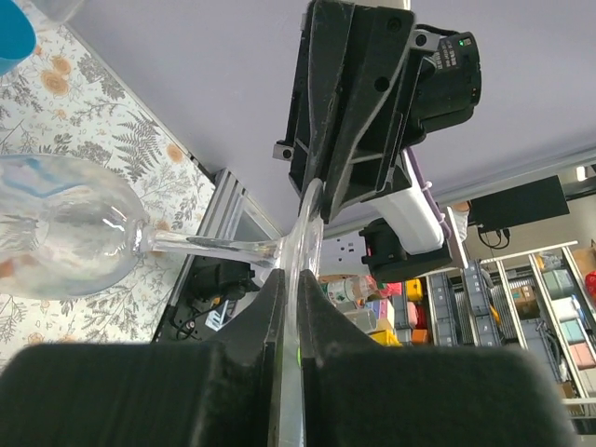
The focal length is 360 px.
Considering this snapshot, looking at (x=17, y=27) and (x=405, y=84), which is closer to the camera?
(x=405, y=84)

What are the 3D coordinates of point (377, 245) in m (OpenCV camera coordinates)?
(0.118, 0.026, 0.558)

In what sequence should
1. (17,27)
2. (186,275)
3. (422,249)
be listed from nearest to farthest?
(17,27) < (422,249) < (186,275)

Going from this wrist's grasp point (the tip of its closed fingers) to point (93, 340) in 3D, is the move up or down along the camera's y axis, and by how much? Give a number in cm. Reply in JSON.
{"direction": "down", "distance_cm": 14.1}

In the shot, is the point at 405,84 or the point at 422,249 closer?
the point at 405,84

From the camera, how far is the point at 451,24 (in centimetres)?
59.6

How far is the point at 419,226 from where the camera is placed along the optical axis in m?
0.462

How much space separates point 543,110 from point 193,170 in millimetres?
715

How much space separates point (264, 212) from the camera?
3.257 feet

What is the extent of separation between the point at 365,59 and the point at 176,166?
2.081 ft

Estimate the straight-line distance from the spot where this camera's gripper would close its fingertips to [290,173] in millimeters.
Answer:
93

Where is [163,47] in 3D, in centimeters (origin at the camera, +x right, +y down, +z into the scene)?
(-26.2, -34.5, 68.4)

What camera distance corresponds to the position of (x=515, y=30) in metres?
0.590

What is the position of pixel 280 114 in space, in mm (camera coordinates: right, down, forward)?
(-42, -242, 767)

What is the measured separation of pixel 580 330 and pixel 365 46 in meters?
4.456

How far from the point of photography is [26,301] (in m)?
0.452

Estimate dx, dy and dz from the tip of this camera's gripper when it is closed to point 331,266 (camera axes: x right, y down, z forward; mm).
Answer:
(52, 43, 428)

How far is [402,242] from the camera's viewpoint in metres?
0.502

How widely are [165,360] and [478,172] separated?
89.6cm

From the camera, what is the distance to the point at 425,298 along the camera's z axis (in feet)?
14.149

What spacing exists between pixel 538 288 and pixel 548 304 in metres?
0.200

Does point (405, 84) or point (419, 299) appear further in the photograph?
point (419, 299)

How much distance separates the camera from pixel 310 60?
195 mm

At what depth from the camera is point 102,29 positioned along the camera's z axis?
66.5cm

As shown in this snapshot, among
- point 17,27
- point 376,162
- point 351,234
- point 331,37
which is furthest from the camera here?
point 351,234

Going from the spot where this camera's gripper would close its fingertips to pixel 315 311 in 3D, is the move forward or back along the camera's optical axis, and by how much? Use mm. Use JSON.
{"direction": "back", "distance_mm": 53}

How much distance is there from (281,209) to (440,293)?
375.7 centimetres
